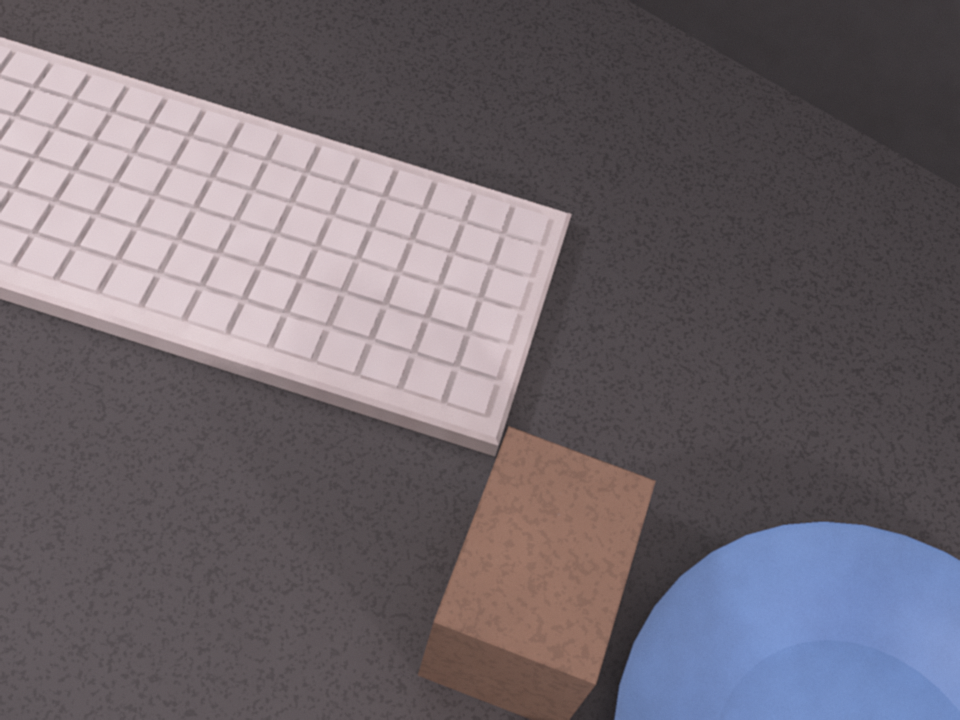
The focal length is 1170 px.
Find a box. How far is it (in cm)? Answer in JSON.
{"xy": [538, 579], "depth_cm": 40.3}
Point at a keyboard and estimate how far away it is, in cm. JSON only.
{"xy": [267, 248], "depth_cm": 51.9}
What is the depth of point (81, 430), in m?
0.477
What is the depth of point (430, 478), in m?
0.486
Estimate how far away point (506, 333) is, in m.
0.508
